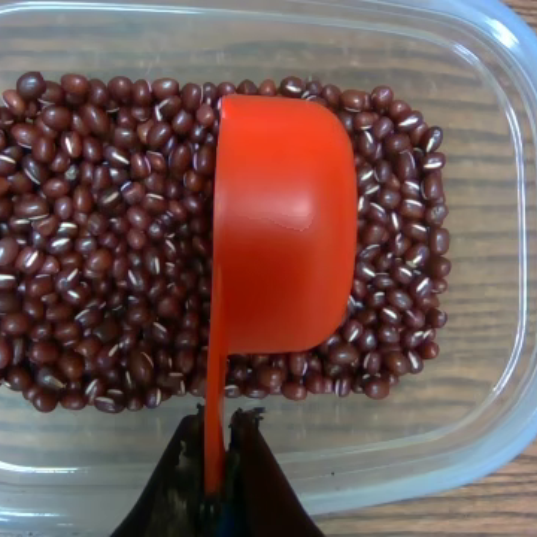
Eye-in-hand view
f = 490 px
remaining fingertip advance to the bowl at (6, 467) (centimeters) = 4.4
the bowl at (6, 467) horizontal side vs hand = left
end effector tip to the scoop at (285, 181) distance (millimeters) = 52
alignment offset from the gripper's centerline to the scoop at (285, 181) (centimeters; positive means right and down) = (1.1, -4.7)
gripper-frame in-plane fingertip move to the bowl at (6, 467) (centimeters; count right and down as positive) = (-7.4, 5.5)
